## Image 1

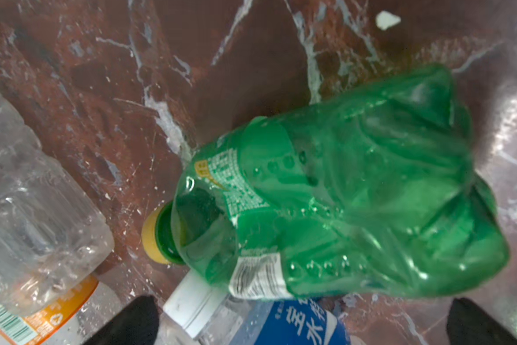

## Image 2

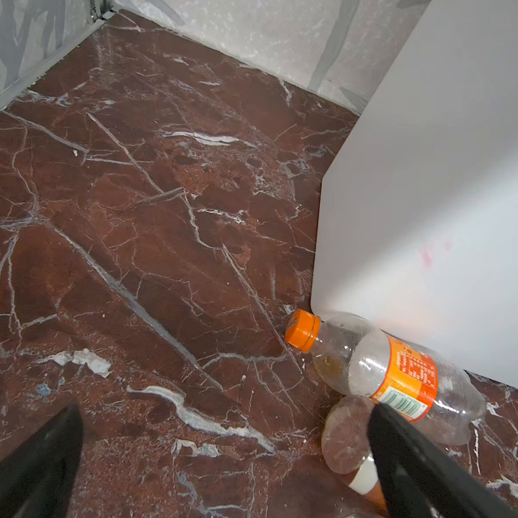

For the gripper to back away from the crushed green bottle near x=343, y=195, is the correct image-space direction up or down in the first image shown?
down
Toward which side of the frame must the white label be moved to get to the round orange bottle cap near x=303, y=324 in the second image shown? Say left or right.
left
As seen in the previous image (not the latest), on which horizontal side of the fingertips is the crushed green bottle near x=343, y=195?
right
